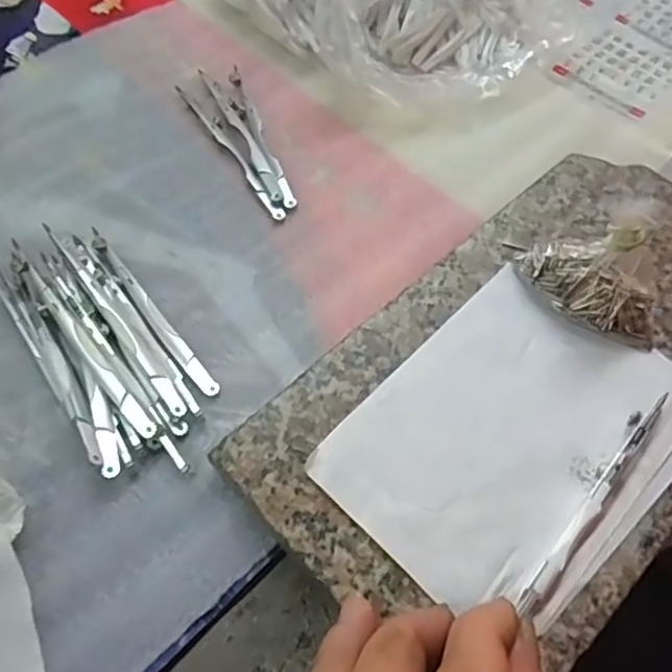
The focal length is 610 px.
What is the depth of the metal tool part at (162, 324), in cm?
27.9
